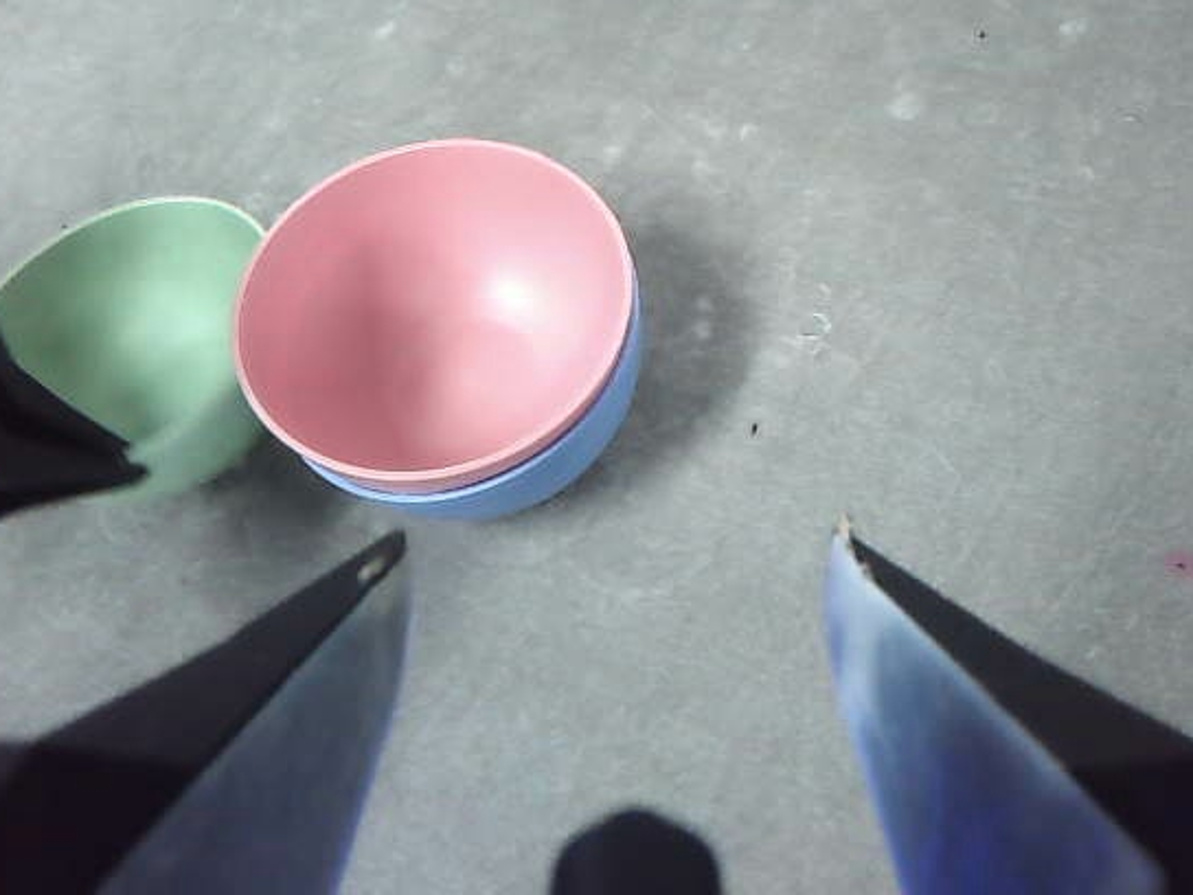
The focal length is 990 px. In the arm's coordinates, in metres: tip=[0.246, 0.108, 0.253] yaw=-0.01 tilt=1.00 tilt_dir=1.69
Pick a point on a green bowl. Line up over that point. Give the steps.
Green bowl: pixel (117, 314)
Where the gripper would land: (757, 863)
Error right in the image ≈ -0.277 m
Error up in the image ≈ 0.230 m
Image right, in the arm's axes = (cos(yaw), sin(yaw)) = (cos(-0.01), sin(-0.01)) = (1.000, -0.010)
Image up, in the arm's axes = (-sin(yaw), cos(yaw)) = (0.010, 1.000)
Move = error right × image right + error up × image up = -0.277 × (1.000, -0.010) + 0.230 × (0.010, 1.000) = (-0.275, 0.233) m
Goal = tip + move = (0.246, 0.108) + (-0.275, 0.233) = (-0.029, 0.341) m
Distance to move = √((-0.275)² + 0.233²) = 0.360 m
Lined up before the move (within 0.02 m)? 0.360 ≥ 0.02, so no
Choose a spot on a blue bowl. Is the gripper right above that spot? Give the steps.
Blue bowl: pixel (523, 488)
Where the gripper would land: (757, 863)
Error right in the image ≈ -0.070 m
Error up in the image ≈ 0.112 m
Image right, in the arm's axes = (cos(yaw), sin(yaw)) = (cos(-0.01), sin(-0.01)) = (1.000, -0.010)
Image up, in the arm's axes = (-sin(yaw), cos(yaw)) = (0.010, 1.000)
Move = error right × image right + error up × image up = -0.070 × (1.000, -0.010) + 0.112 × (0.010, 1.000) = (-0.069, 0.113) m
Goal = tip + move = (0.246, 0.108) + (-0.069, 0.113) = (0.177, 0.221) m
Distance to move = √((-0.069)² + 0.113²) = 0.132 m
Lined up (within 0.02 m)? 0.132 ≥ 0.02, so no
